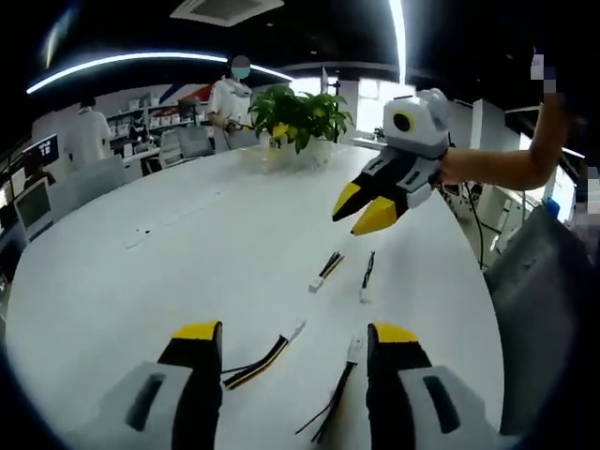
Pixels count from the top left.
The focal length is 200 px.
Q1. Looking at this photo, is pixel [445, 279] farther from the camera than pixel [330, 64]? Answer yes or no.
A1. No.

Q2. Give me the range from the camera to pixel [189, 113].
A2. 3.10 meters.

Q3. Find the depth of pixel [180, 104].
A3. 2.84 meters.

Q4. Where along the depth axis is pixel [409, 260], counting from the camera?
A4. 0.26 meters.

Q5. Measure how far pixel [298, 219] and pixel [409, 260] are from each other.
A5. 0.20 meters.

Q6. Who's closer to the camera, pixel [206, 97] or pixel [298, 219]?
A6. Pixel [298, 219].

